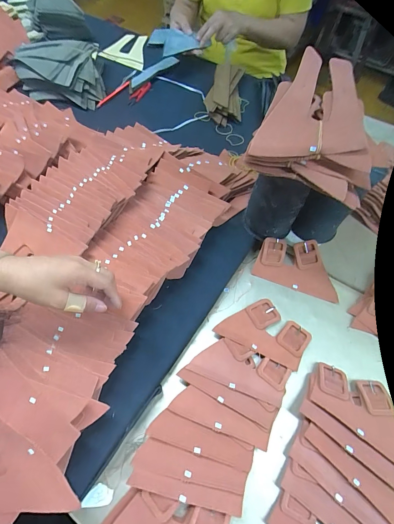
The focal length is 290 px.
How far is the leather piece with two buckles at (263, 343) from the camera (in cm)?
49.8
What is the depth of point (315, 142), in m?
0.361
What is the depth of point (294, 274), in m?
0.548
